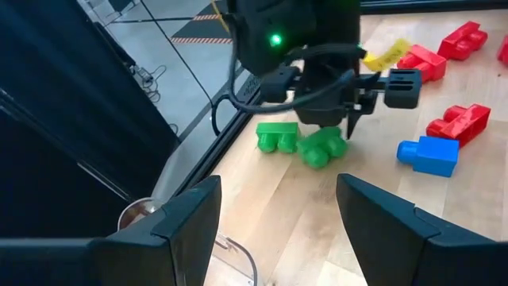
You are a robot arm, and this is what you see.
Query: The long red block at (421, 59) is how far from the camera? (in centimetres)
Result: Estimated at 39.7 centimetres.
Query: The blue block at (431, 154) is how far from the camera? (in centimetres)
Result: Estimated at 28.9 centimetres.
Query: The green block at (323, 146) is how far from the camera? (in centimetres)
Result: Estimated at 34.8 centimetres.
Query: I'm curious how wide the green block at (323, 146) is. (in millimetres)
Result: Maybe 60 millimetres.
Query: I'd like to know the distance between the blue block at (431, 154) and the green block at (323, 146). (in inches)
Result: Roughly 4.8 inches in a straight line.
